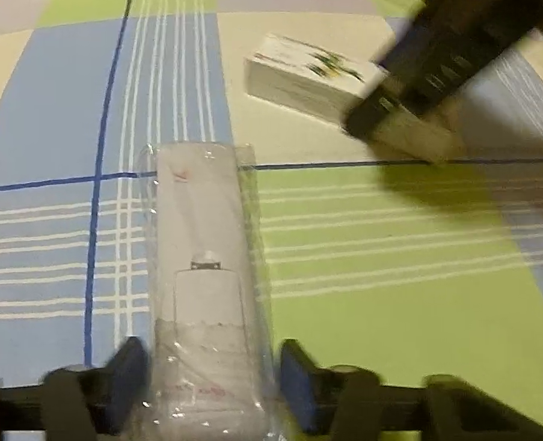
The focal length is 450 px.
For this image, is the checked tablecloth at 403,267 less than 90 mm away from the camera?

no

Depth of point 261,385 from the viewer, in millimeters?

141

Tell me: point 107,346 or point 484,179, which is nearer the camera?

point 107,346

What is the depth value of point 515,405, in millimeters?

162

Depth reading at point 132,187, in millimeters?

209

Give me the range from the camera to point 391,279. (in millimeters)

195

